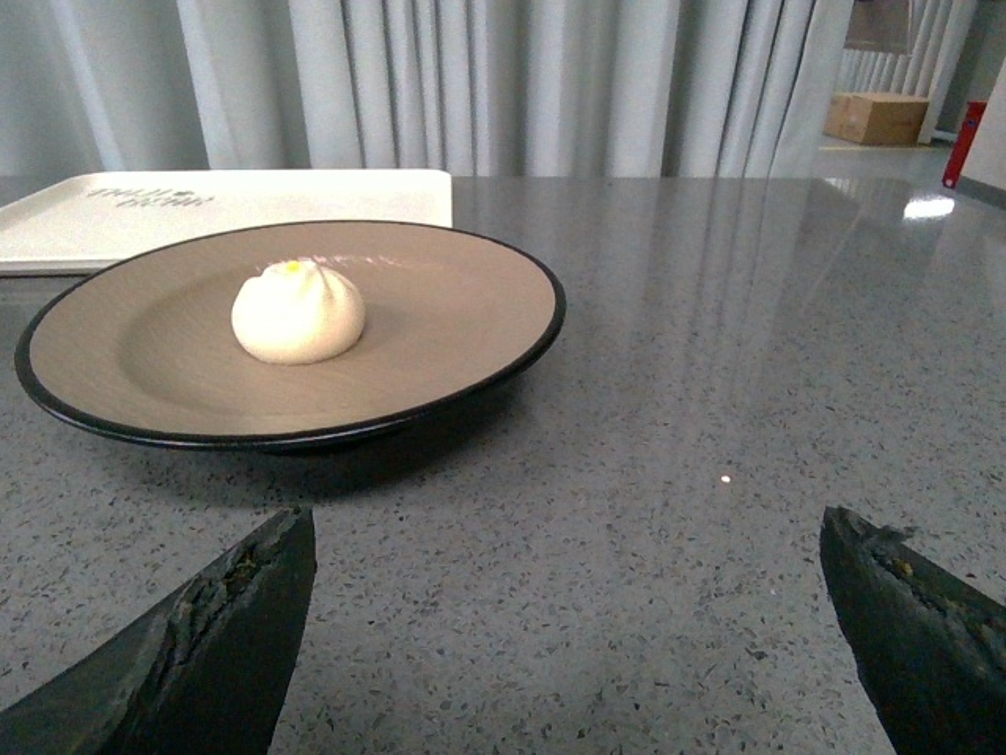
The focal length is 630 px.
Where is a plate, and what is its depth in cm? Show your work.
Position in the image: (134, 357)
Edge pixels: (17, 373), (563, 298)
Size in the image = sqrt((563 - 17)^2 + (373 - 298)^2) = 551 px
True size ≈ 20.7 cm
Distance = focal length * true size / size in the image = 630 * 20.7 / 551 = 23.7 cm
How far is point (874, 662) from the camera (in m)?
0.087
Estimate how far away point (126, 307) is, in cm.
28.2
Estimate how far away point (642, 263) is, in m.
0.459
